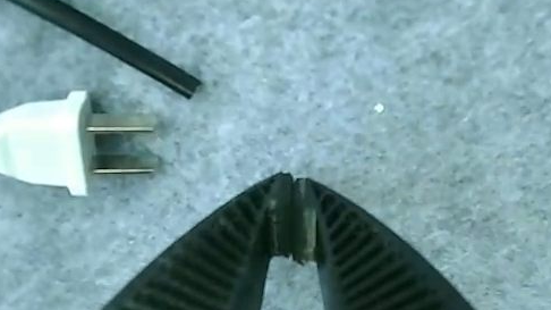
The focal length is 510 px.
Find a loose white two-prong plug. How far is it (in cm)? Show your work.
Pixel: (53, 142)
Opposite edges: (56, 100), (56, 185)
Apparent size = 185 - 100 = 85 px
True size ≈ 2.0 cm
Depth = focal length * true size / apparent size = 510 * 2.0 / 85 = 12.0 cm
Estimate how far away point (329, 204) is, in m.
0.115
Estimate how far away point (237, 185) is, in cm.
13.3
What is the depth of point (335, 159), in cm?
12.7
